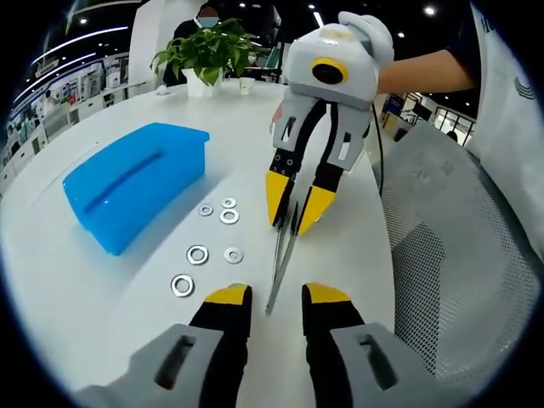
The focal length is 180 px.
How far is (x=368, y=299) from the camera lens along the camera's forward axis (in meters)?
0.13

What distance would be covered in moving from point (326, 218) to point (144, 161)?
0.26 meters

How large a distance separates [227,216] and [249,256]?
1.93 inches

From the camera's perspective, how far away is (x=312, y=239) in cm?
17.0

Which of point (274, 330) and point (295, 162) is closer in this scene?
point (274, 330)

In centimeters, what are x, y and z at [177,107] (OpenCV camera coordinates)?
(-30.9, -30.7, 44.5)

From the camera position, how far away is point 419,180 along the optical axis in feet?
0.75

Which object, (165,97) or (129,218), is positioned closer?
(129,218)

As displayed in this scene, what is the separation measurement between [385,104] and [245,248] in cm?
647.1

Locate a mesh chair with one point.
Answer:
[442, 256]

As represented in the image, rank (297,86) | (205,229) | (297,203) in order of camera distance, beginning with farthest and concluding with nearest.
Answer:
(297,203) → (205,229) → (297,86)

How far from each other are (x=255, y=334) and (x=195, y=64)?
26.30 inches

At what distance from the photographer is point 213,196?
0.618 ft

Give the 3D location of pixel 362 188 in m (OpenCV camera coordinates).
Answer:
(0.138, -0.026, 0.261)

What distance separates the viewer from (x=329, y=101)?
0.14 metres

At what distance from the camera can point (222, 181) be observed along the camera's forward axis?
0.21 m

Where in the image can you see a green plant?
(213, 51)

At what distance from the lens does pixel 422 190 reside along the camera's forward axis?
218 millimetres

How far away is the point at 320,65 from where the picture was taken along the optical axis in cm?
8.9
